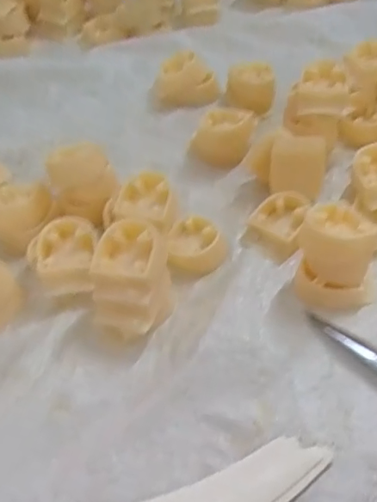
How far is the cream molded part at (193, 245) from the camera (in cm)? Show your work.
Opposite edges: (166, 245), (226, 245)
Physical span ≈ 5.1 cm
Span in the image = 226 - 166 = 60 px
Focal length ≈ 500 px
Depth = focal length × physical span / span in the image = 500 × 5.1 / 60 = 42.5 cm
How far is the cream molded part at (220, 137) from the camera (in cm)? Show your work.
Opposite edges: (232, 108), (213, 166)
Physical span ≈ 6.2 cm
Span in the image = √((232 - 213)² + (166 - 108)²) = 61 px
Depth = focal length × physical span / span in the image = 500 × 6.2 / 61 = 50.8 cm
